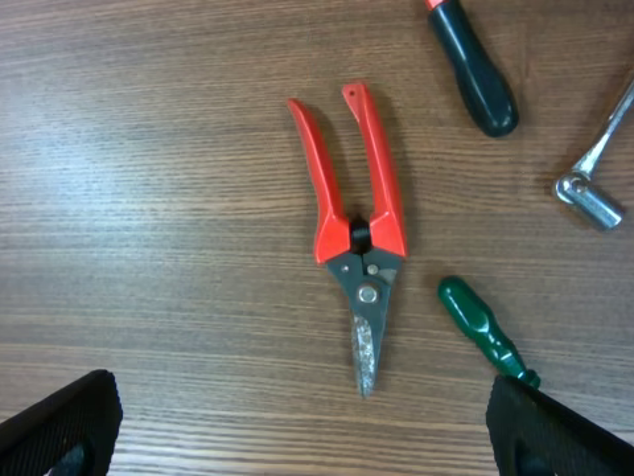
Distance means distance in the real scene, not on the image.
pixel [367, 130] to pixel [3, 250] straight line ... 25.3cm
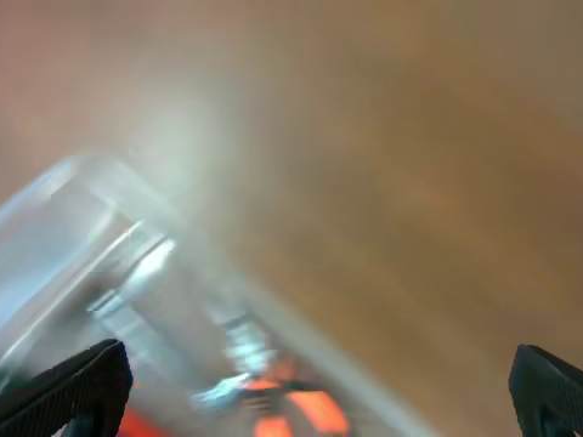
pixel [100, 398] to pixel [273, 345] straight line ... 24.1cm
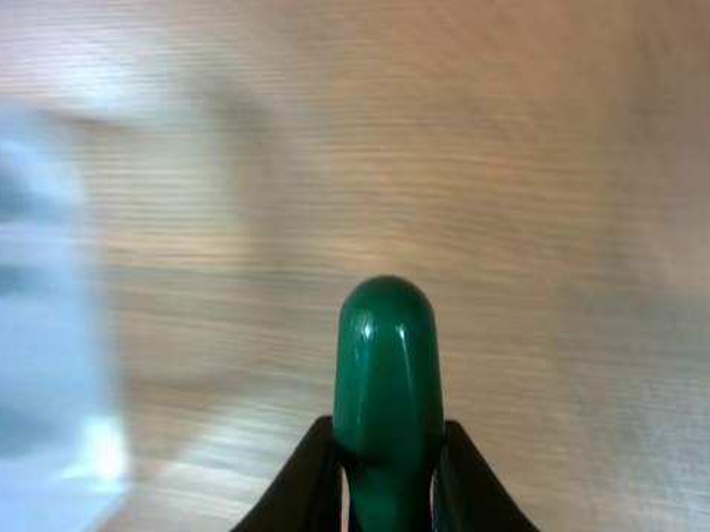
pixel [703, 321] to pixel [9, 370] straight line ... 26.9cm
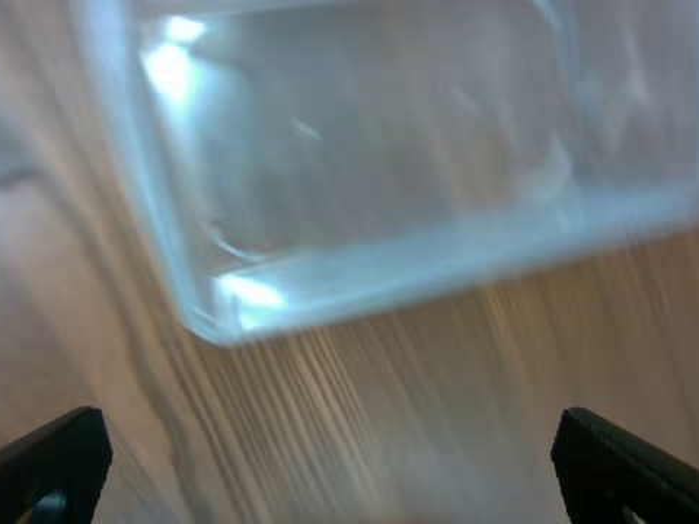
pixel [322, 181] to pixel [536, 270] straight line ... 18.5cm
